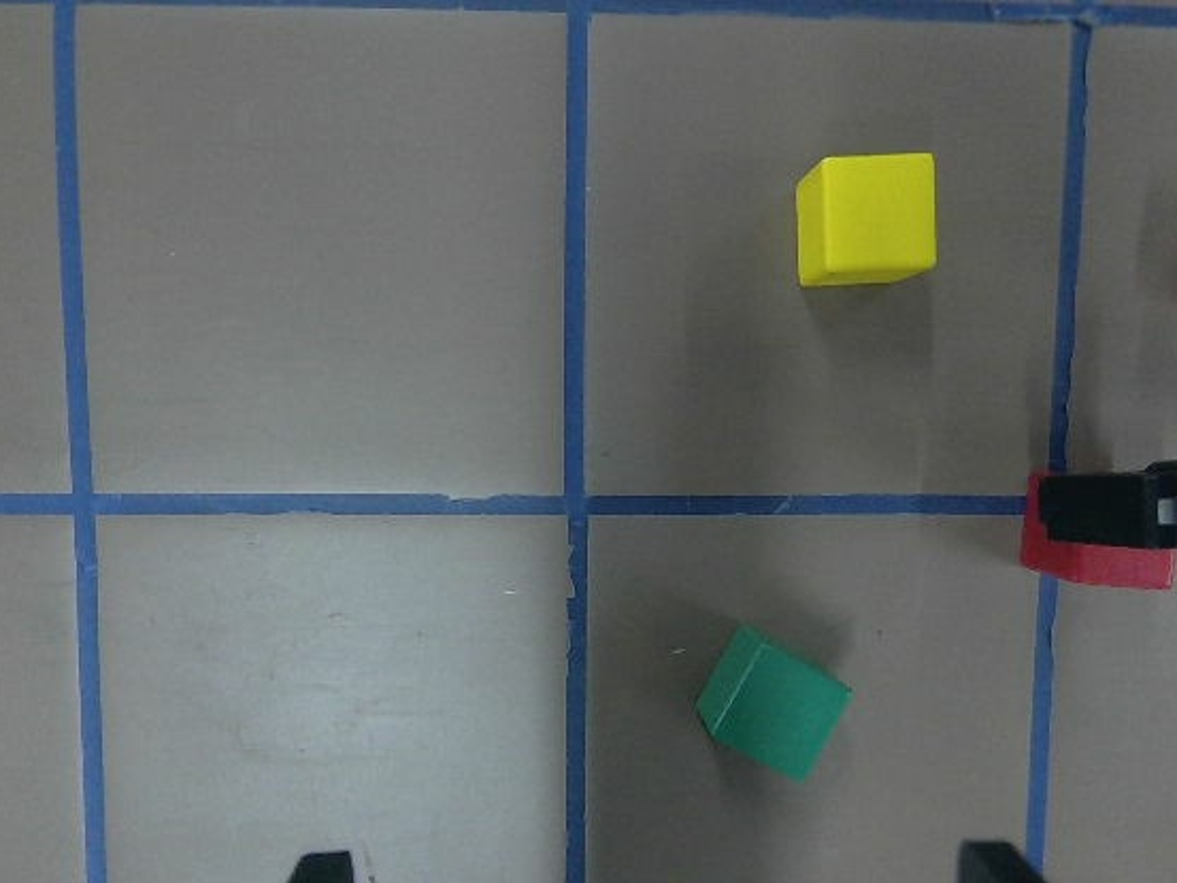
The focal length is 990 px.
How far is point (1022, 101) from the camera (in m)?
0.478
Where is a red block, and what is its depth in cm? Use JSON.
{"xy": [1073, 562], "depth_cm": 45.2}
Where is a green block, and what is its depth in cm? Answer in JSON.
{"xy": [771, 707], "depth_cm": 44.9}
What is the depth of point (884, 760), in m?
0.507
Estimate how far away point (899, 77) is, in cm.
47.5
